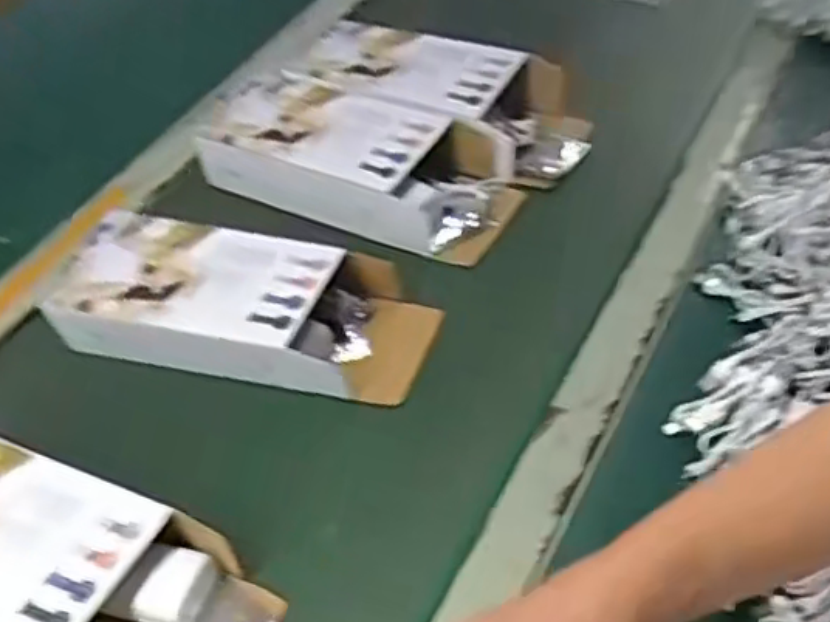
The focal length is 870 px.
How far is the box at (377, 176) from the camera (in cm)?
70.7
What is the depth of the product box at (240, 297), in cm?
61.1
